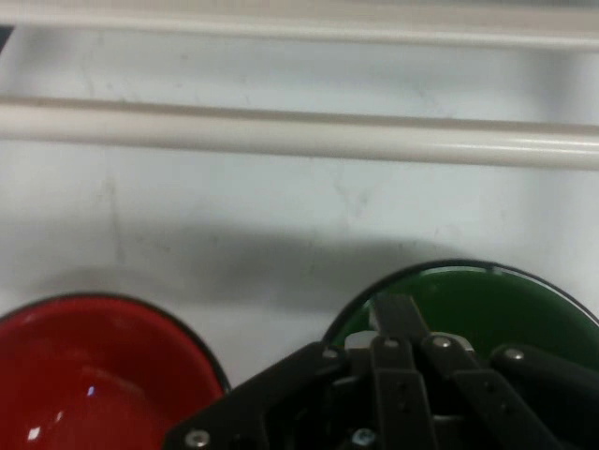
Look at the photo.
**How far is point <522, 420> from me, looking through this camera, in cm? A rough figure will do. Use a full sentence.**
Measured from the camera, point <522, 420> is 10 cm away.

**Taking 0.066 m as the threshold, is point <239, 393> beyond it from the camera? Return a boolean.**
True

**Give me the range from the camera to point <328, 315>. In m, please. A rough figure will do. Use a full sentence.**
The depth of point <328, 315> is 0.36 m.

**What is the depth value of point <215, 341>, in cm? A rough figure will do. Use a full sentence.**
The camera is separated from point <215, 341> by 36 cm.

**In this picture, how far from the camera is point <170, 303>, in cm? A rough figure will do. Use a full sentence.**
Point <170, 303> is at a depth of 37 cm.

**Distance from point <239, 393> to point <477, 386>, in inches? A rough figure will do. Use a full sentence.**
In the real scene, point <477, 386> and point <239, 393> are separated by 2 in, point to point.

